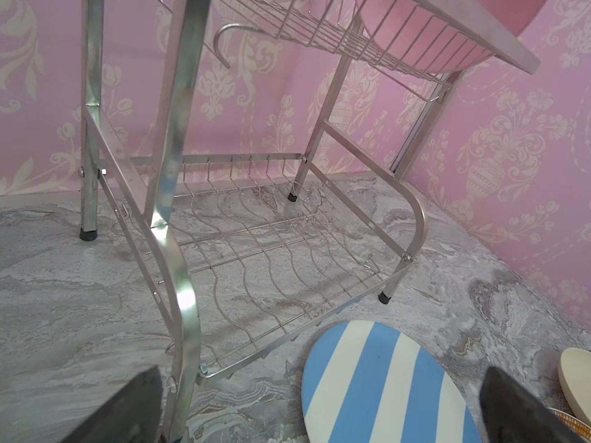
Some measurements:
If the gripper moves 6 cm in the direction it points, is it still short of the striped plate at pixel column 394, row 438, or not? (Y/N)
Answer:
Y
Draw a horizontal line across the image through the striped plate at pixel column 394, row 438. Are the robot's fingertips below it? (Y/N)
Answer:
N
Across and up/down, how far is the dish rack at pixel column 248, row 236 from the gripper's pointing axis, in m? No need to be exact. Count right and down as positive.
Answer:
(-0.10, 0.17)
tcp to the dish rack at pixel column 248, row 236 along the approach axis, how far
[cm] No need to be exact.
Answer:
34
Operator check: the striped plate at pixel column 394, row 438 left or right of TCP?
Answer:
right
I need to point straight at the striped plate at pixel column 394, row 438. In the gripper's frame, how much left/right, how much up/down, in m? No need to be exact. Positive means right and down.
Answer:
(0.08, 0.26)
